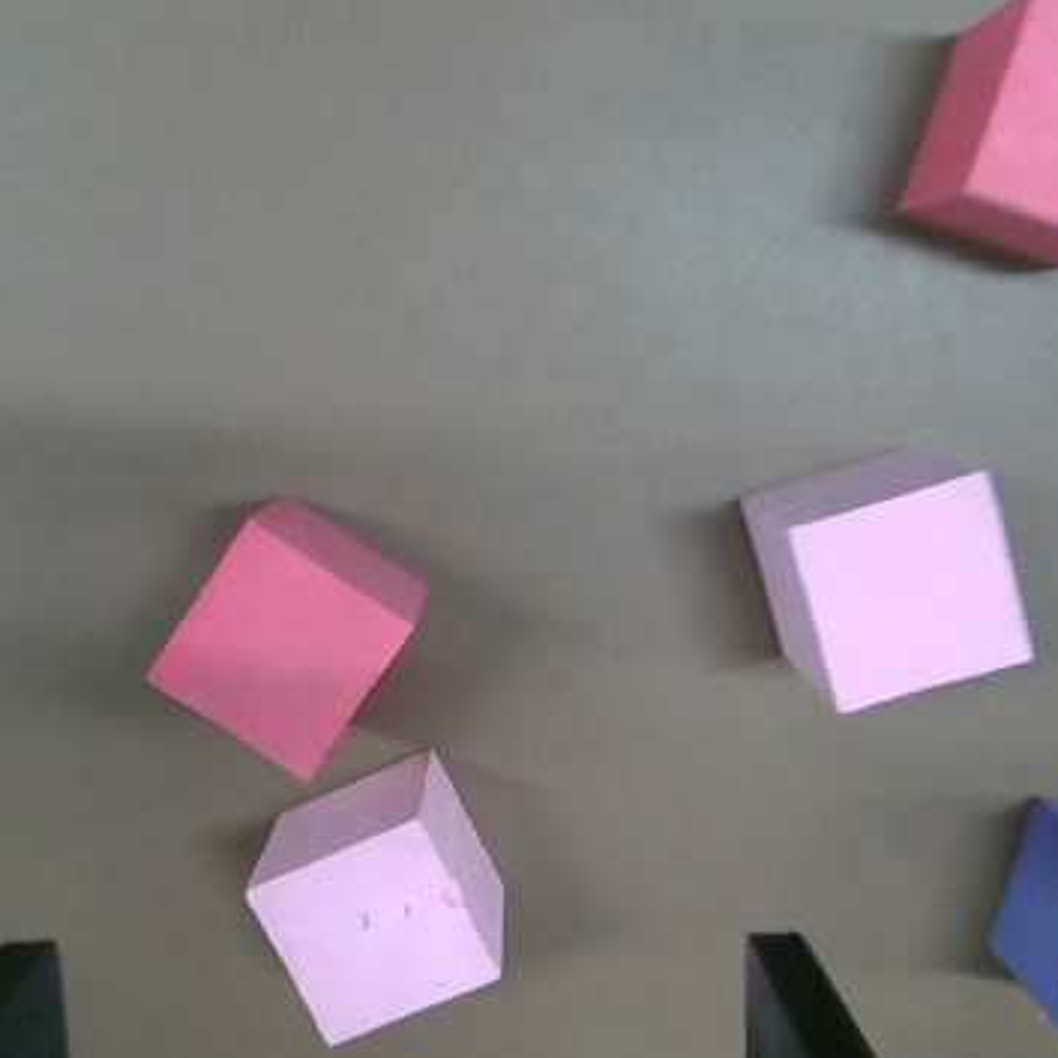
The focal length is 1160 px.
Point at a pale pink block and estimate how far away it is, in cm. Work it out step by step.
Location: (373, 891)
Edge pixels: (332, 795), (425, 1006)
Size in the image = sqrt((425 - 332)^2 + (1006 - 795)^2) = 231 px
True size ≈ 7.6 cm
Depth = focal length * true size / size in the image = 1160 * 7.6 / 231 = 38.2 cm
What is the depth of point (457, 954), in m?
0.361
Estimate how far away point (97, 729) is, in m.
0.417
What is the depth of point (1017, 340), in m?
0.389
